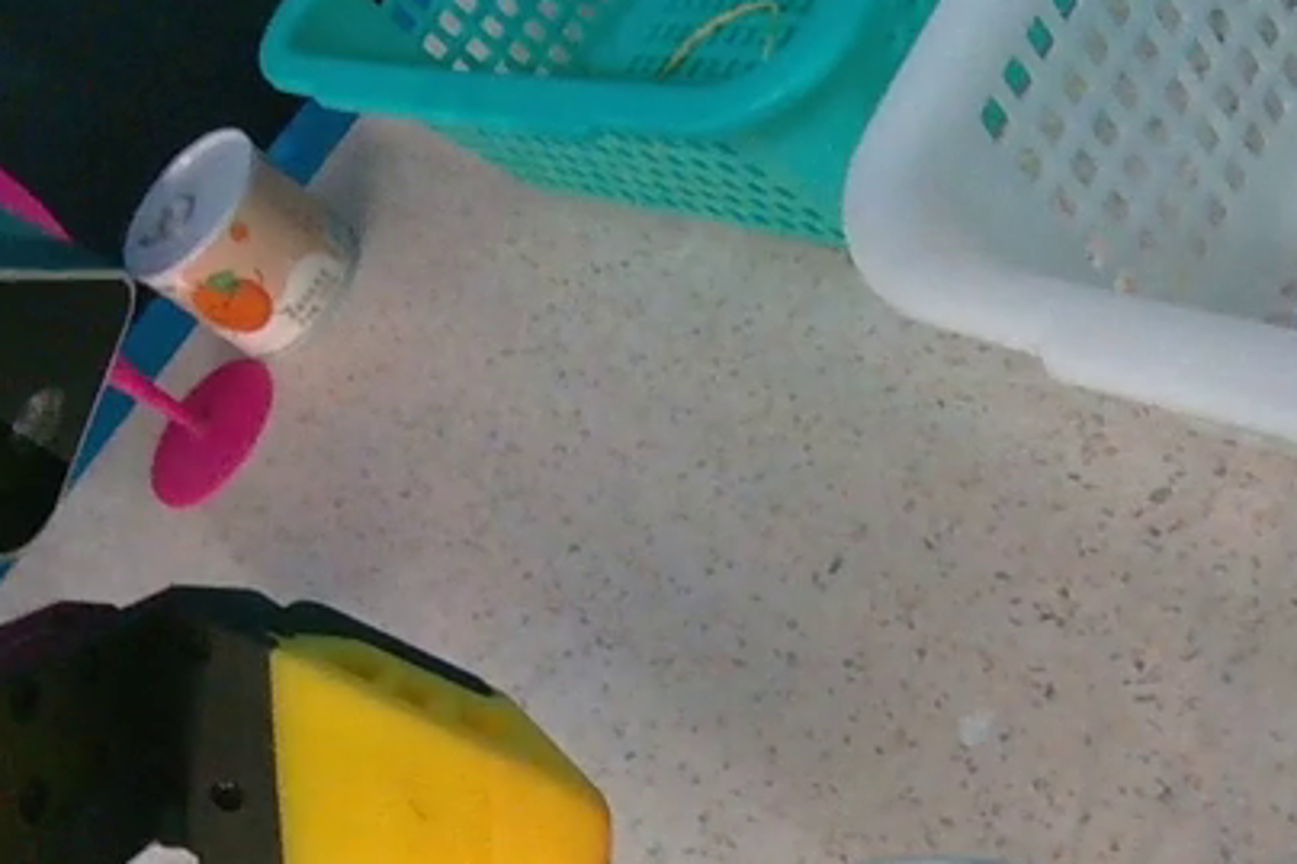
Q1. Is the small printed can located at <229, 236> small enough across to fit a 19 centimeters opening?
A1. Yes.

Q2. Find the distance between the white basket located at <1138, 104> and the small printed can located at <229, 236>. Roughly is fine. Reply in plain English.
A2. distance from the white basket located at <1138, 104> to the small printed can located at <229, 236> is roughly 36 centimeters

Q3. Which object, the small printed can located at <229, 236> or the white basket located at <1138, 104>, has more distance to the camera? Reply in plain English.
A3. Of the small printed can located at <229, 236> and the white basket located at <1138, 104>, the one with the larger depth is the small printed can.

